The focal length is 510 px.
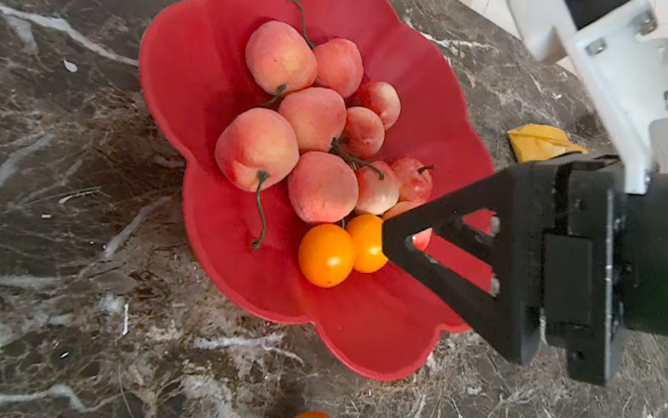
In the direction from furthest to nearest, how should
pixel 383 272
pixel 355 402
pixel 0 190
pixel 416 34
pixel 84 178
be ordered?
pixel 416 34
pixel 383 272
pixel 355 402
pixel 84 178
pixel 0 190

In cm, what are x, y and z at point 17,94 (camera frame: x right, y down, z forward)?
(-13.9, -5.0, 25.4)

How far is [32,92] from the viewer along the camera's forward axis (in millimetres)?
258

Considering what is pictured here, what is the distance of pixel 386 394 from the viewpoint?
320 mm

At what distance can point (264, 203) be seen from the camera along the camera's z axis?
30.6 centimetres

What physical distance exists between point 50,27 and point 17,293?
0.403 feet

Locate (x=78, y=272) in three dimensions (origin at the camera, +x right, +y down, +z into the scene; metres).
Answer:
(-0.107, 0.024, 0.246)

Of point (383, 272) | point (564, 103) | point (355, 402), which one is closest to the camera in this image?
point (355, 402)

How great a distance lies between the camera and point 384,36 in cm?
37.3

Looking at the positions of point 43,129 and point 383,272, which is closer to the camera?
point 43,129

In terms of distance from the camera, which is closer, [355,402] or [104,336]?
[104,336]

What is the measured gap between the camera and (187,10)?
25.9 centimetres

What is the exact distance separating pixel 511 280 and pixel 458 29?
41.7 cm

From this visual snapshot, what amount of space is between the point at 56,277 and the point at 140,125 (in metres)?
0.08

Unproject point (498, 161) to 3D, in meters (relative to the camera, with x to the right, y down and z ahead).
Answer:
(0.167, -0.045, 0.487)

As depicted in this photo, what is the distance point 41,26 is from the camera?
0.884 feet

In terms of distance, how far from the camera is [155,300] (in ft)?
0.85

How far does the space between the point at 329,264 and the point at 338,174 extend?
4.8 cm

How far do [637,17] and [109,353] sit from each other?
0.25m

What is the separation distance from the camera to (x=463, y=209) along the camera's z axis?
0.625 feet

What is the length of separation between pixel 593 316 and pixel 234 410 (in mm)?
180

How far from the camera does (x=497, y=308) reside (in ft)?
0.60

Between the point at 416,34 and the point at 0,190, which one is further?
the point at 416,34
